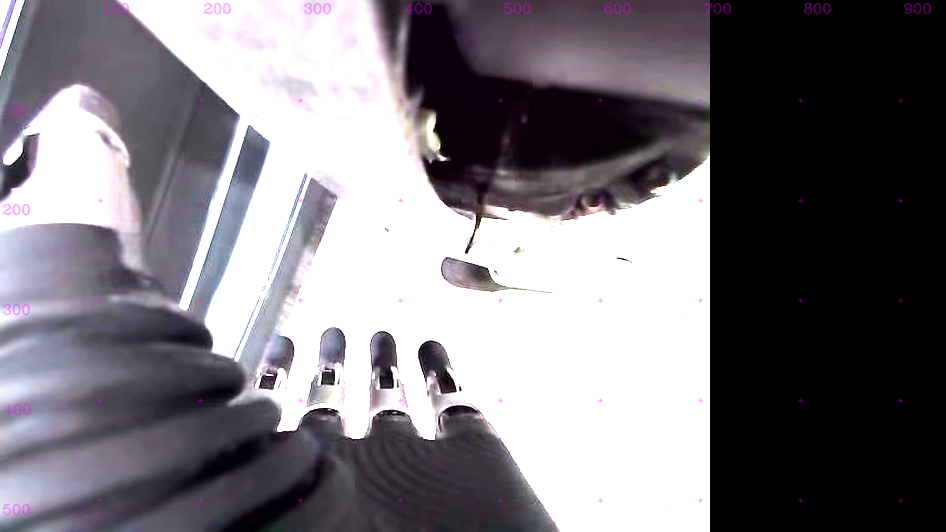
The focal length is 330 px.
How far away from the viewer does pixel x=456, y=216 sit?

About 13.2 cm

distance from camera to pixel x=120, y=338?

About 5.7 cm

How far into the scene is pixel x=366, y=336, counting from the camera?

About 66.7 cm

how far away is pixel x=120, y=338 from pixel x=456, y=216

About 11.5 cm

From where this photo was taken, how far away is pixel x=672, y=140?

About 9.3 cm

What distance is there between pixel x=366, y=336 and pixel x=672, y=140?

About 60.8 cm

